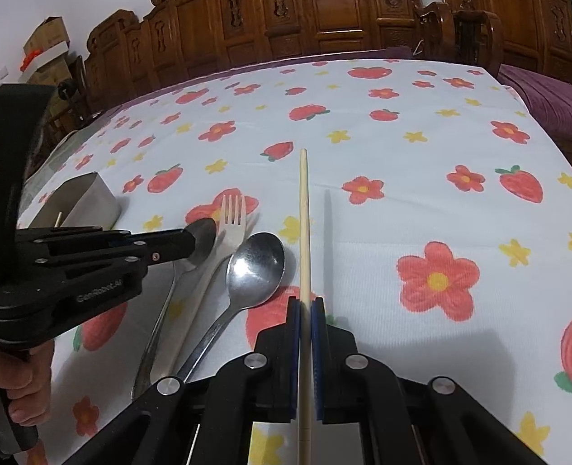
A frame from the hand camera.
The image puts the spot at pixel (536, 267) at a depth of 0.133 m.
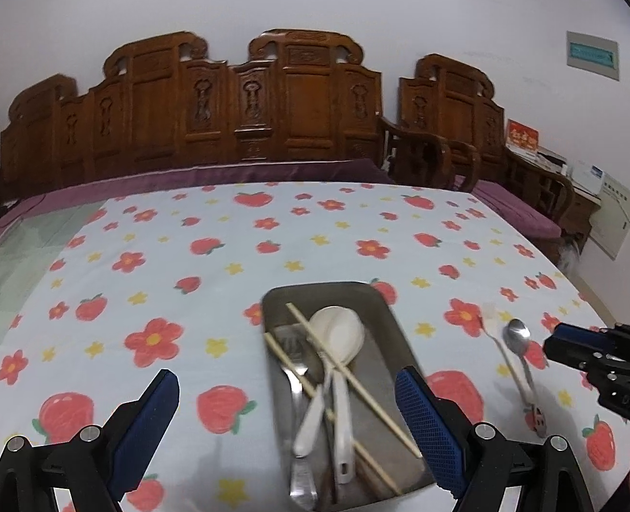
The image puts the spot at pixel (521, 239) at a depth of 0.595 m.
